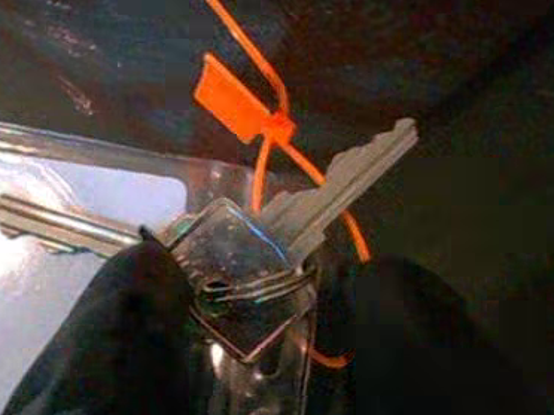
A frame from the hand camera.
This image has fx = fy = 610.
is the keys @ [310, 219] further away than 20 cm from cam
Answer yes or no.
No.
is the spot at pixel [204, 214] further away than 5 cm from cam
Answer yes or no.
Yes.
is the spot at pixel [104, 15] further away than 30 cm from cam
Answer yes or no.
No.
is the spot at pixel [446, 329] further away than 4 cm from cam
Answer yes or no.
Yes.
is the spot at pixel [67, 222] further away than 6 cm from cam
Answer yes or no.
Yes.
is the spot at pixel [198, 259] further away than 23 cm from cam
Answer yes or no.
No.
